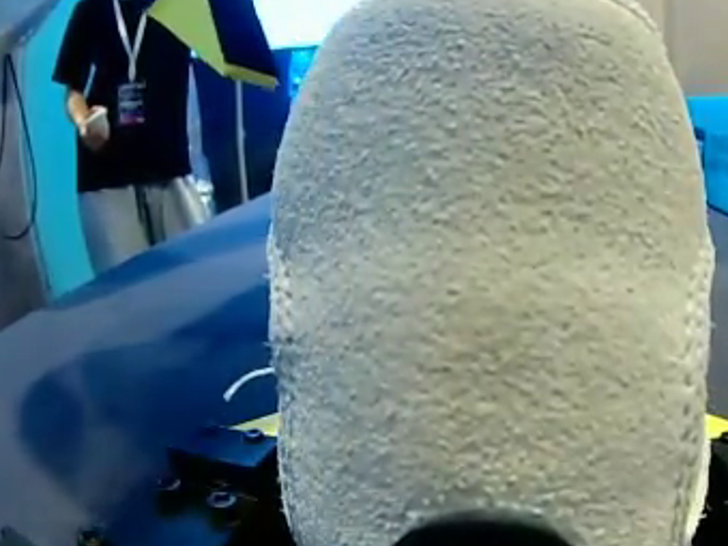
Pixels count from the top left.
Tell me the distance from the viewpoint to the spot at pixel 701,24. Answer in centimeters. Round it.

134

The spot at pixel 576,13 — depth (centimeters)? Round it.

5

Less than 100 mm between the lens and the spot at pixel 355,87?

Yes

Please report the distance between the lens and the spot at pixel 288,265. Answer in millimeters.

68

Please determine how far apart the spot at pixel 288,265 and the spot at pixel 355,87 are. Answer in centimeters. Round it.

3

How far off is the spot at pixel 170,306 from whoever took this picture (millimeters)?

301

